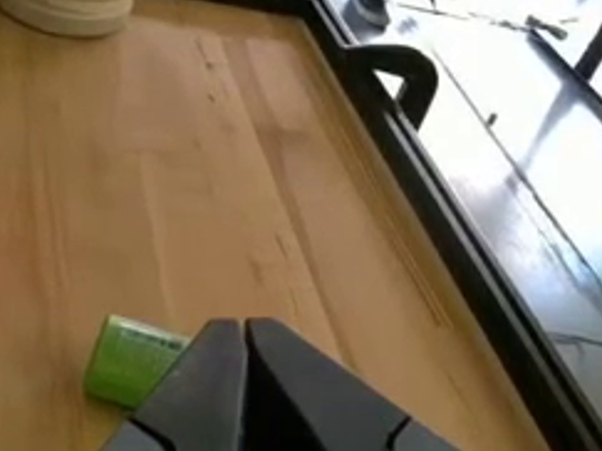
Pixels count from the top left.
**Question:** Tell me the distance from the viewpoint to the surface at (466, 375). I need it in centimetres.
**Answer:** About 43.0 centimetres from the camera.

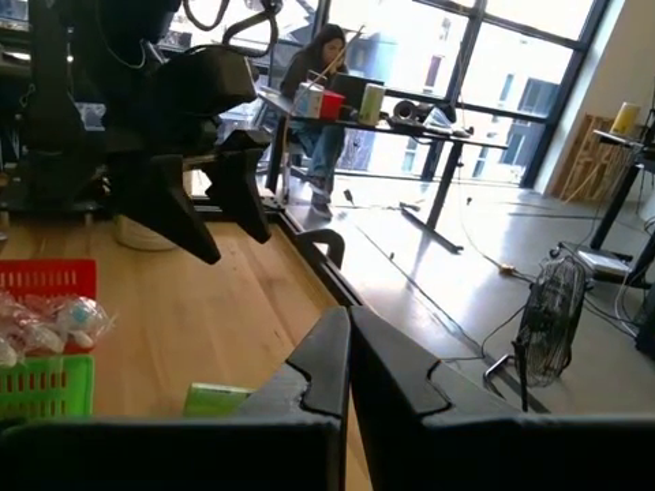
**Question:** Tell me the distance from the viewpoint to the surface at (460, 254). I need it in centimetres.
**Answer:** About 324.3 centimetres from the camera.

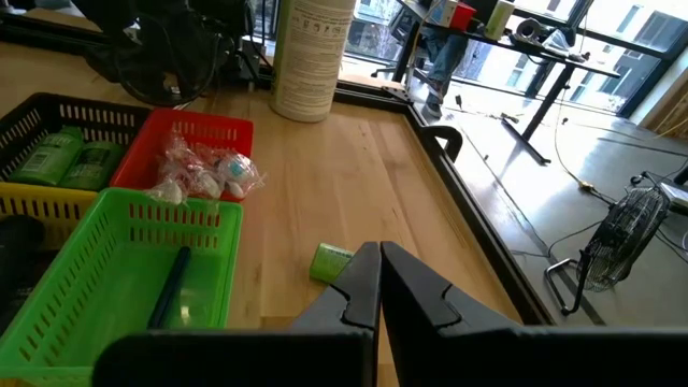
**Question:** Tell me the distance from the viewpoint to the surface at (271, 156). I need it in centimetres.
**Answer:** About 48.2 centimetres from the camera.

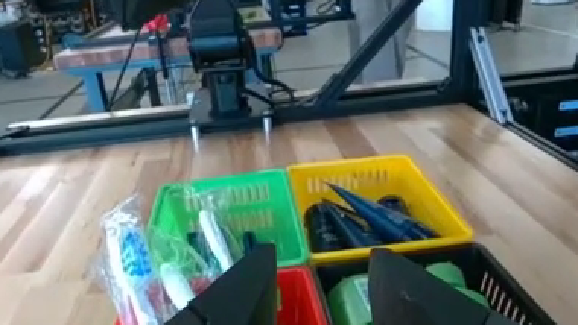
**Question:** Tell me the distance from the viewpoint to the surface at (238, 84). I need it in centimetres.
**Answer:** About 74.8 centimetres from the camera.

